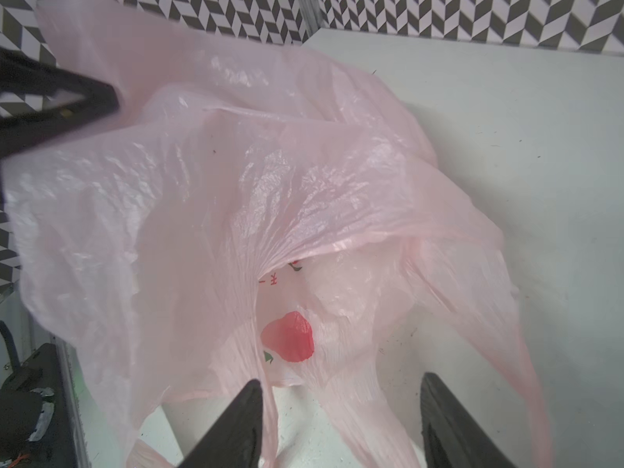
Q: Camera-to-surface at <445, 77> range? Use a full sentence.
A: The distance between the lens and the surface at <445, 77> is 36.5 cm.
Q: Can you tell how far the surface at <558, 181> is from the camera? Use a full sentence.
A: The z-distance from the camera to the surface at <558, 181> is 24.3 cm.
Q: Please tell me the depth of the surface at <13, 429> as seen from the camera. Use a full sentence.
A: The depth of the surface at <13, 429> is 28.8 cm.
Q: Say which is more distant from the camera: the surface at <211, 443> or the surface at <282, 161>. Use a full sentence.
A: Given the surface at <211, 443> and the surface at <282, 161>, the farther one from the lens is the surface at <282, 161>.
